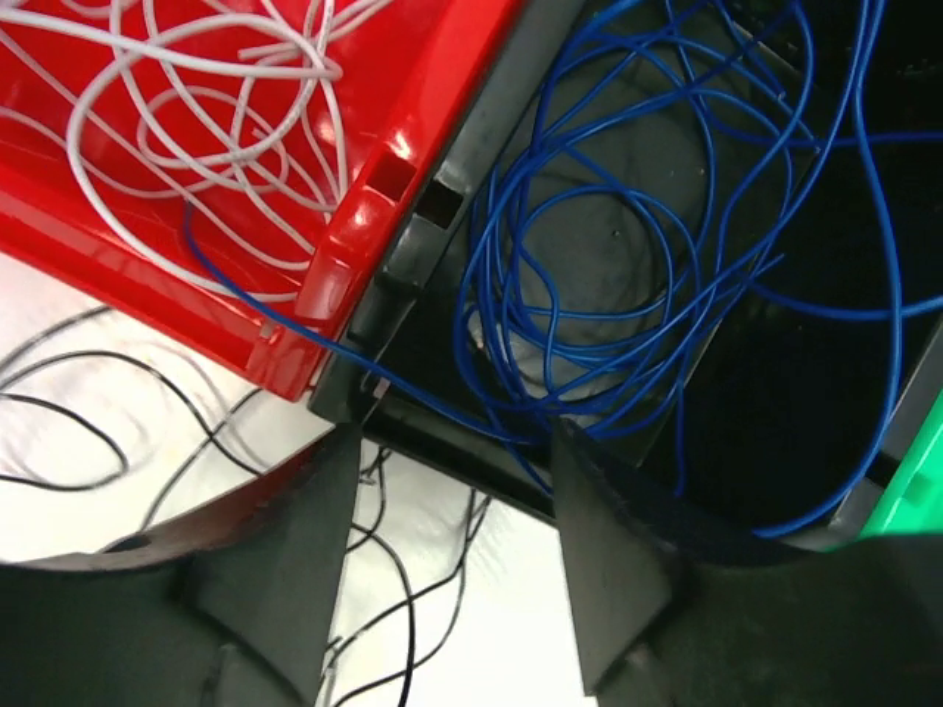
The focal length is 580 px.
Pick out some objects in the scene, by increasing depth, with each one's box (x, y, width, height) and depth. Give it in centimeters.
1. white cable: [136, 85, 190, 126], 16.6 cm
2. black cable: [0, 306, 113, 70], 17.2 cm
3. black cable: [346, 446, 46, 108], 19.3 cm
4. blue cable: [183, 0, 760, 538], 19.6 cm
5. black cable: [323, 490, 168, 217], 20.1 cm

